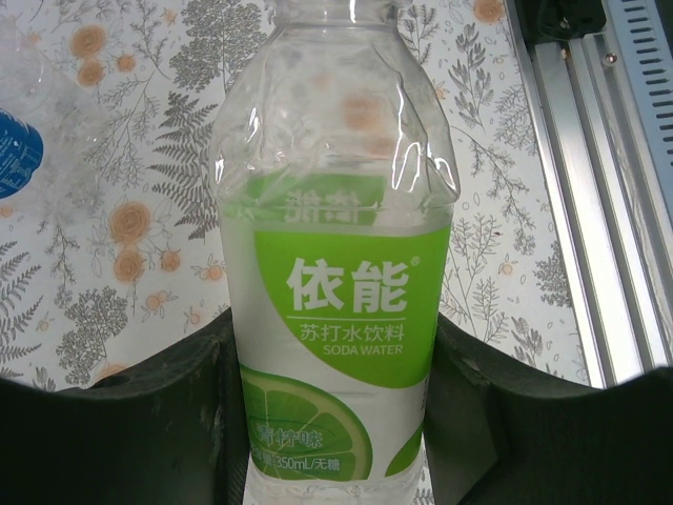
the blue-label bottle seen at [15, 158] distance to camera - 0.300m.
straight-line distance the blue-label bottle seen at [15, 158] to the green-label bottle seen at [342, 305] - 0.326m.
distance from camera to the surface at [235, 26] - 0.418m.
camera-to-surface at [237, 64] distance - 0.407m.
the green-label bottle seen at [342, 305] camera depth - 0.089m.
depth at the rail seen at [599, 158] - 0.348m.
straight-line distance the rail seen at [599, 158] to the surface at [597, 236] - 0.069m.
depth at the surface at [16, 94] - 0.425m.
